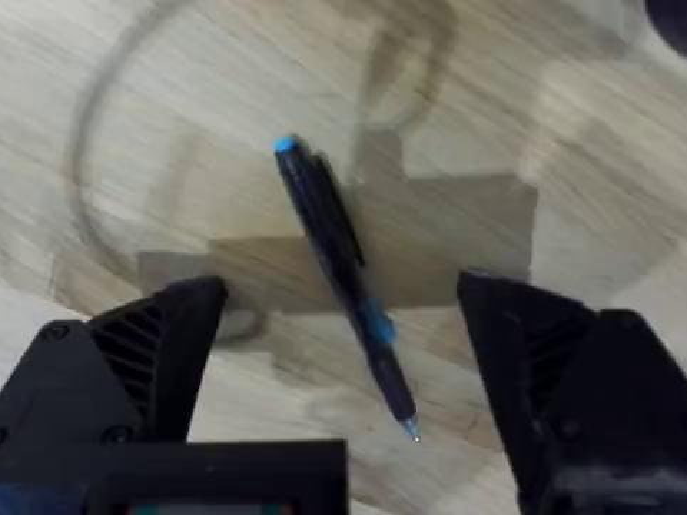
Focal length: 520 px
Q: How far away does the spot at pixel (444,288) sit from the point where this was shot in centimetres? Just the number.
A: 21.2
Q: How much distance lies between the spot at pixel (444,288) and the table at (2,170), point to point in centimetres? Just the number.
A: 16.9
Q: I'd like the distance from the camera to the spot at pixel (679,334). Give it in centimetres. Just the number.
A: 22.8
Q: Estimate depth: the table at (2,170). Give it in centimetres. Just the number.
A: 18.3
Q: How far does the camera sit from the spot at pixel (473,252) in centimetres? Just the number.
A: 20.6
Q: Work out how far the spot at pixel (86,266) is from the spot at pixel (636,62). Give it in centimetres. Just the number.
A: 21.2
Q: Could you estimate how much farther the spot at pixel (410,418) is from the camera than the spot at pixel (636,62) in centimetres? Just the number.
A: 5.0
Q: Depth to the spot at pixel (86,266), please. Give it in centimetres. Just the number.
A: 20.0
